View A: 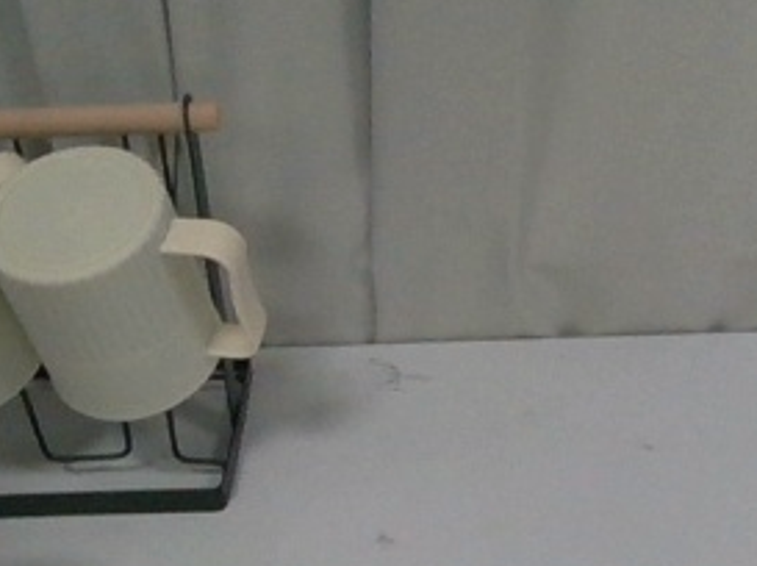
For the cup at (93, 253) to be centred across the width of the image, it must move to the right.
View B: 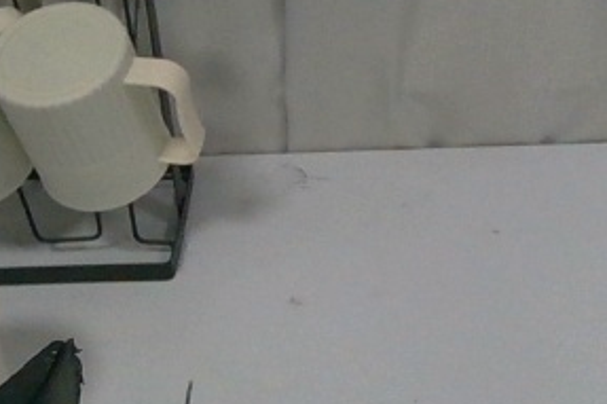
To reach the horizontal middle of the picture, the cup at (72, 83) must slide right.
